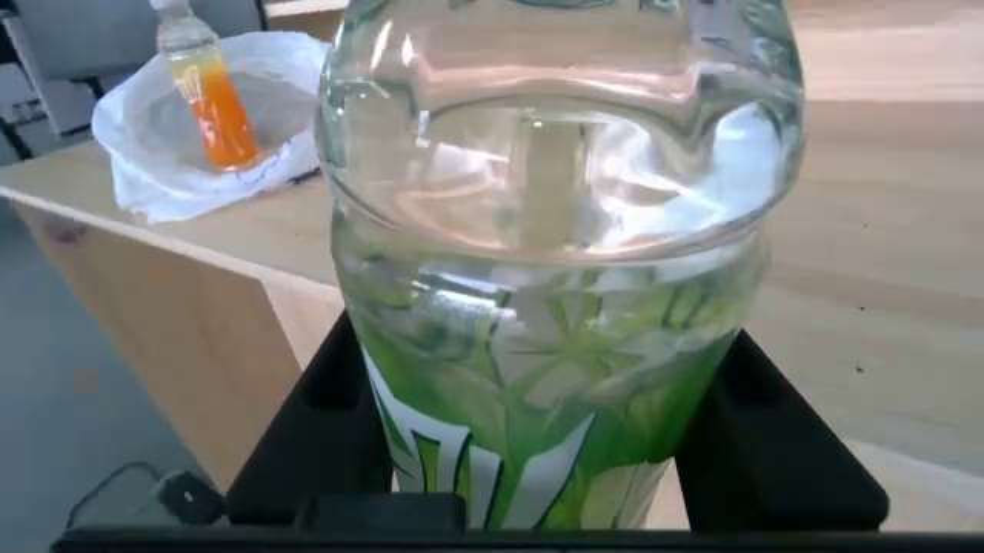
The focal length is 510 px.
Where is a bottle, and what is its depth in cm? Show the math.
Pixel: (189, 48)
Edge pixels: (180, 92), (226, 71)
Apparent size = √((226 − 180)² + (92 − 71)²) = 51 px
Real size ≈ 6.6 cm
Depth = focal length × real size / apparent size = 510 × 6.6 / 51 = 66.0 cm
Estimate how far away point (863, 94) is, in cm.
54.4
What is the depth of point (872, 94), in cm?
54.0
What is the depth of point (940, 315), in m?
0.29
